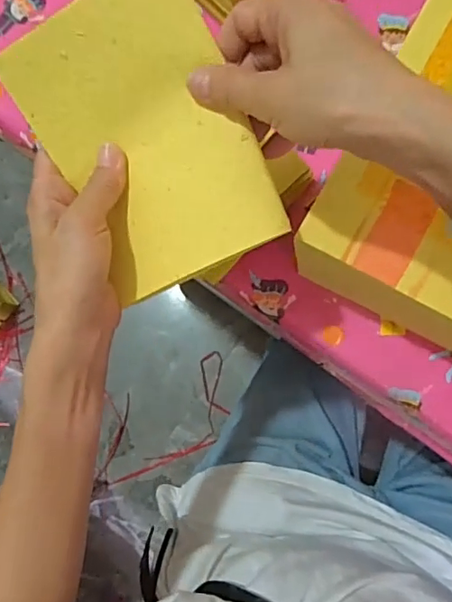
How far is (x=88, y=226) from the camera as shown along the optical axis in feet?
0.964

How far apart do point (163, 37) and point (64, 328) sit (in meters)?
0.169

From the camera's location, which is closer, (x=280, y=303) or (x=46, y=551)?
(x=46, y=551)

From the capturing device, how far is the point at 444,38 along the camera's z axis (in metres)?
0.365

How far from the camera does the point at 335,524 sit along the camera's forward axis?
0.539 meters

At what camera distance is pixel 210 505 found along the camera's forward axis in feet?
1.843

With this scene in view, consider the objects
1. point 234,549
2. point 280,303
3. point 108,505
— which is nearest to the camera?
point 280,303

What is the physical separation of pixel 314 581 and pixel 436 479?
0.739 ft

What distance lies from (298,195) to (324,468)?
1.023ft

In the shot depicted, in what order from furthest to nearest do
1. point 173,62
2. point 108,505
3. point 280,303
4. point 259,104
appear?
1. point 108,505
2. point 280,303
3. point 173,62
4. point 259,104

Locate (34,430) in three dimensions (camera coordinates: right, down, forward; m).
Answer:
(-0.112, 0.075, 0.301)

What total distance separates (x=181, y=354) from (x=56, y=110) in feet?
2.947

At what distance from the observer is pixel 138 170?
32.6 centimetres

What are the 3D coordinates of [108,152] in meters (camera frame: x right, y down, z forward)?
(-0.070, -0.087, 0.323)

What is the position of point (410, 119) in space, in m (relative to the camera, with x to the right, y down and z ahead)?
(0.076, -0.075, 0.231)

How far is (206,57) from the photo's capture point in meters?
0.306

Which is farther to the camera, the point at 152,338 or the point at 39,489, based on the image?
the point at 152,338

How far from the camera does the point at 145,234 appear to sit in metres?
0.326

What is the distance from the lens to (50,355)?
11.67 inches

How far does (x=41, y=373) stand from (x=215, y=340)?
89.8 centimetres

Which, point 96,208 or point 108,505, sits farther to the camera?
point 108,505

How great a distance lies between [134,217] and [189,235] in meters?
0.036

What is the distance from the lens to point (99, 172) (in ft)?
1.048
